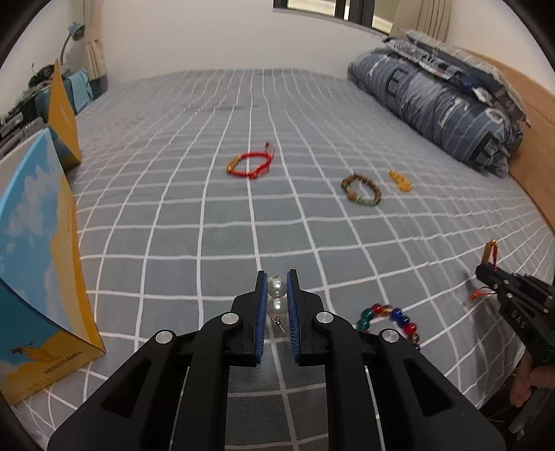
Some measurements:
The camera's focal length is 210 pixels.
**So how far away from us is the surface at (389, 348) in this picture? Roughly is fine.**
around 5 centimetres

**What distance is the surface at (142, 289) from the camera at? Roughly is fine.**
around 14 centimetres

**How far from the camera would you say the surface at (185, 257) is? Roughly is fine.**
around 17 centimetres

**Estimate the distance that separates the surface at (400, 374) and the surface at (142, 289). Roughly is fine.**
around 18 centimetres

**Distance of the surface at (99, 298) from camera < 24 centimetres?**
yep

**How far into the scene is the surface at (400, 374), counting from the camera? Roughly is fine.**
around 4 centimetres

